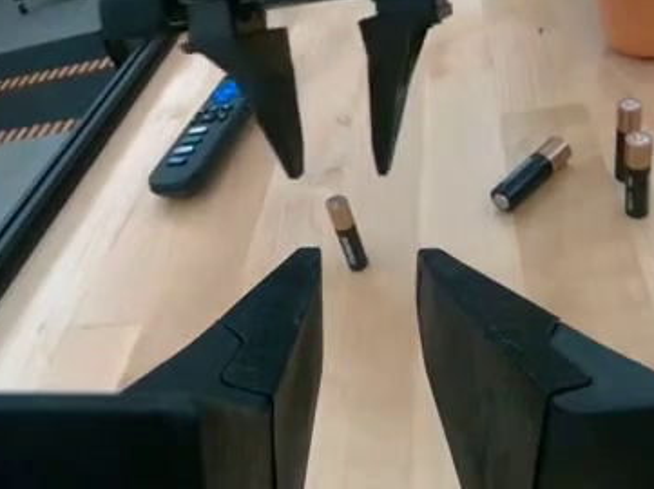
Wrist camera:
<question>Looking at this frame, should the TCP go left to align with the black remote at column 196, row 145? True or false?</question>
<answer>true</answer>
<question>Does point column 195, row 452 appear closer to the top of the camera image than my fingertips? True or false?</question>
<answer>false</answer>
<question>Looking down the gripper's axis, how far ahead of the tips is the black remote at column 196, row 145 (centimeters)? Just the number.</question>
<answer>26.9</answer>
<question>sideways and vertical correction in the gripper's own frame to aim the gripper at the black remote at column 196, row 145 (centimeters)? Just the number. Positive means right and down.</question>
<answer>[-9.6, 6.1]</answer>
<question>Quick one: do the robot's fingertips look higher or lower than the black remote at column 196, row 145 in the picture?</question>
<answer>lower</answer>
